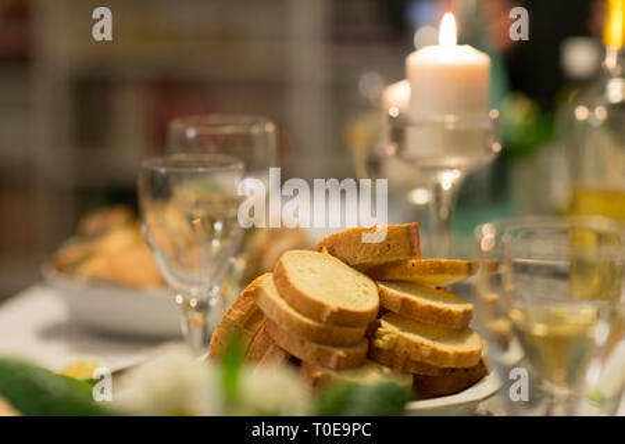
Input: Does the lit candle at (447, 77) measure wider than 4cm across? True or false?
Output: true
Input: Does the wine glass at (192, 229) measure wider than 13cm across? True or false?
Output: false
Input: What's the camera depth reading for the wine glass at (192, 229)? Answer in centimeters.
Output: I'd say 103.5cm.
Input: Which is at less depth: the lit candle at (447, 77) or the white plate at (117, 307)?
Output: The lit candle, by the look of it.
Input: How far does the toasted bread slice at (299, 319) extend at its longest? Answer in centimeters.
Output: Approximately 7.4cm.
